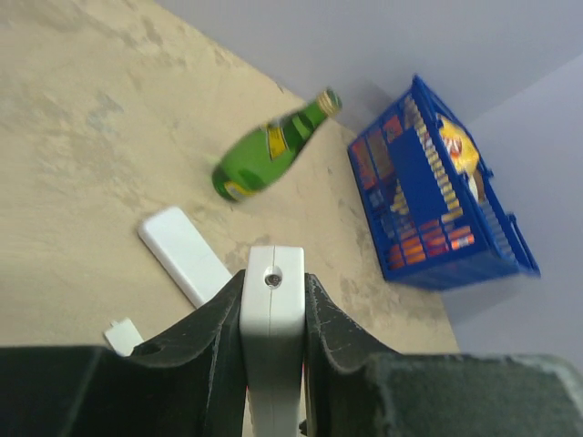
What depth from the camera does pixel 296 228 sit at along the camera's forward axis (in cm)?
54.1

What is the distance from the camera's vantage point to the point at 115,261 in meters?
0.321

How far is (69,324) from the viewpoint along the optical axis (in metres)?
0.273

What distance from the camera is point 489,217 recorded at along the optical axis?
0.782 m

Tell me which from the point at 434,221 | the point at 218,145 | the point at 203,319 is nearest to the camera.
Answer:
the point at 203,319

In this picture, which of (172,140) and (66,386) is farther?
(172,140)

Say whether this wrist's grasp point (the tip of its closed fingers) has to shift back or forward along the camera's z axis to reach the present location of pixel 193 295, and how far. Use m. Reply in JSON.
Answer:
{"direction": "forward", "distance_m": 0.200}

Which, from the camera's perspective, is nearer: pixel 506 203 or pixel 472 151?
pixel 472 151

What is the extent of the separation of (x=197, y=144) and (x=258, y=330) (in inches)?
16.05

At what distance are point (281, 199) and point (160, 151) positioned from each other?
194 millimetres

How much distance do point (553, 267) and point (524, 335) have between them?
0.500ft

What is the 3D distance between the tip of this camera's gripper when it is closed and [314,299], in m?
0.041

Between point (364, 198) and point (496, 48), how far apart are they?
417mm

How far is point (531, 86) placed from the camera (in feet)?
2.761

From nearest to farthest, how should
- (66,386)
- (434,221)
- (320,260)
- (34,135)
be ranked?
(66,386) < (34,135) < (320,260) < (434,221)

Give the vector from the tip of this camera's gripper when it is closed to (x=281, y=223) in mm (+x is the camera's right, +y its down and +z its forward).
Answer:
(-16, -21, 372)

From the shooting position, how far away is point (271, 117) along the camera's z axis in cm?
63.6

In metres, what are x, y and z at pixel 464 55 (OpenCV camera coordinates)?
(0.349, -0.347, 0.736)

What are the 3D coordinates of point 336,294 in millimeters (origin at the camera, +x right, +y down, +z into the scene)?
(60, 111, 540)

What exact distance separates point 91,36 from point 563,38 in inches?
34.69

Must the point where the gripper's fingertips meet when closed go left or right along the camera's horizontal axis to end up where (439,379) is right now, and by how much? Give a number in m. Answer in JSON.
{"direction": "right", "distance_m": 0.021}

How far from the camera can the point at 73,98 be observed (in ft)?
1.190

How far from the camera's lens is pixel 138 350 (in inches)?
2.77

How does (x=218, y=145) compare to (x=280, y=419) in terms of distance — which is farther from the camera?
(x=218, y=145)

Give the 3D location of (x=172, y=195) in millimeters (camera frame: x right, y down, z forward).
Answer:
(-141, -30, 401)

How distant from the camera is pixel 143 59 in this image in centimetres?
46.5

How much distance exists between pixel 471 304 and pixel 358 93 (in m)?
0.544
